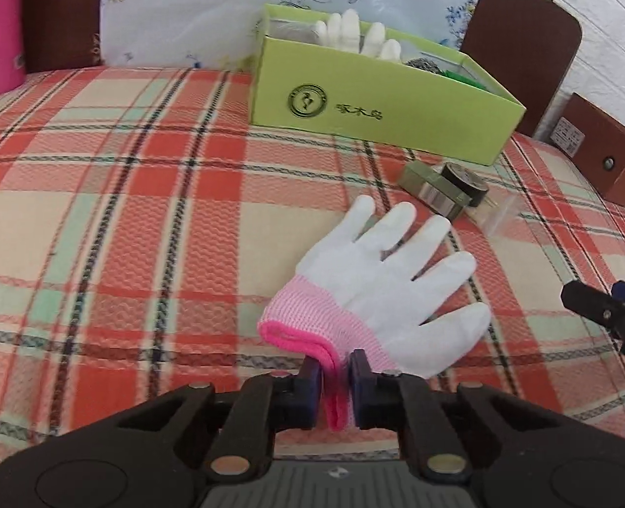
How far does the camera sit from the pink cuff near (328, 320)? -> Roughly 156 millimeters
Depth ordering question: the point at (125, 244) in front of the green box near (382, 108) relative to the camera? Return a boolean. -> True
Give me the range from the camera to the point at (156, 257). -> Roughly 207 millimeters
